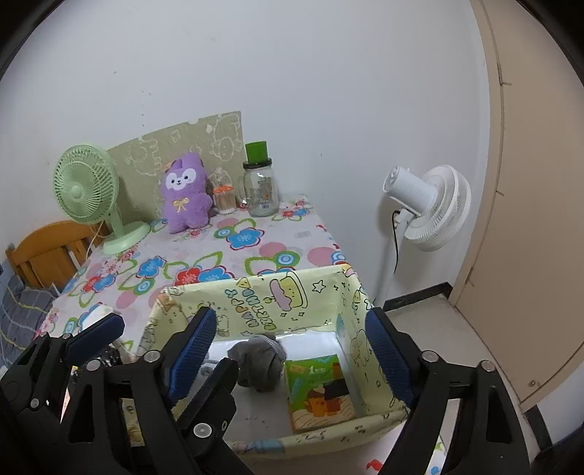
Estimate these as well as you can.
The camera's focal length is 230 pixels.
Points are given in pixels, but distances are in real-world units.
Measure the straight-line distance from the spot at pixel x=184, y=265 to the spot at pixel x=200, y=401. Tell me briefly.
Answer:
It comes to 38.6 centimetres.
whether the spot at pixel x=335, y=191 is farther from the viewer than the spot at pixel x=200, y=401
Reply YES or NO.
Answer:
YES.
i need the depth for the spot at pixel x=171, y=105
Tell me briefly.
Answer:
Roughly 48.5 centimetres from the viewpoint.
What's the distance to the spot at pixel x=439, y=215 from the camera position? Tell me briefly.
Answer:
The spot at pixel x=439, y=215 sits about 51.8 centimetres away.
How much distance separates the camera from the spot at pixel x=153, y=254? Tell me briefly.
Answer:
46.4 centimetres from the camera.
